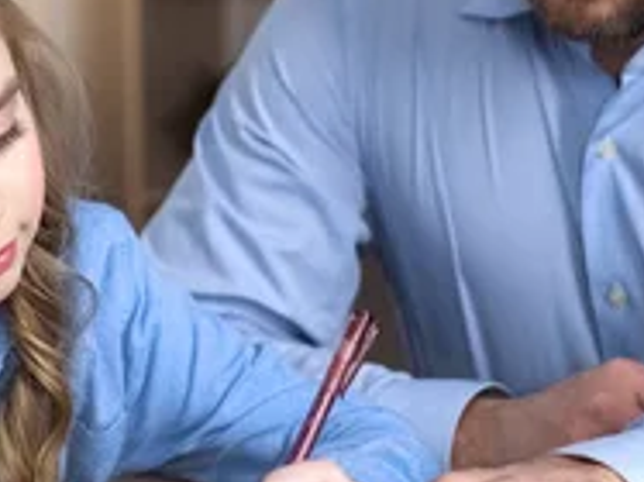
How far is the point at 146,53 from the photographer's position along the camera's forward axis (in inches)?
196

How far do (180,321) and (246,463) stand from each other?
91mm

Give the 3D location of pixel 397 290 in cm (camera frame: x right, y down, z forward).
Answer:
(6, 4, 213)

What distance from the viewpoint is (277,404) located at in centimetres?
154

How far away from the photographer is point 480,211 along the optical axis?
2.01 metres

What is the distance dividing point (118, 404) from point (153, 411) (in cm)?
3

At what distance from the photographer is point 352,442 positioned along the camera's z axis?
4.82ft

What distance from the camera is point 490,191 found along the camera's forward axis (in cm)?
201

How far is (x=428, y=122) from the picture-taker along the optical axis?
203 centimetres

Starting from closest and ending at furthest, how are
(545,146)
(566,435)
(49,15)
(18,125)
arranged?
(18,125), (566,435), (545,146), (49,15)

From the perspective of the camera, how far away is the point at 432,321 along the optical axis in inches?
82.4

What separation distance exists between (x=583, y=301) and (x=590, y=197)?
0.28 ft

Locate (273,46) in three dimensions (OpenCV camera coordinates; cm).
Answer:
(-4, -16, 208)

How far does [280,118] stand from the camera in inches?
80.9

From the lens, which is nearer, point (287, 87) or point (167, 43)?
point (287, 87)

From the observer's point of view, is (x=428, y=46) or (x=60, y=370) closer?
(x=60, y=370)

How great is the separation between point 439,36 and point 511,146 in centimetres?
11

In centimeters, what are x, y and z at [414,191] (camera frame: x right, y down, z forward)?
(7, -4, 204)

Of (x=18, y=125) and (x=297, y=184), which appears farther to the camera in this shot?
(x=297, y=184)

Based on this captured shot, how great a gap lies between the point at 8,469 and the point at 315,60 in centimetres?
71

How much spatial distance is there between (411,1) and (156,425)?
2.18 ft

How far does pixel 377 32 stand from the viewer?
2077mm

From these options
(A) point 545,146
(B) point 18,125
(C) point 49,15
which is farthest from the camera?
(C) point 49,15
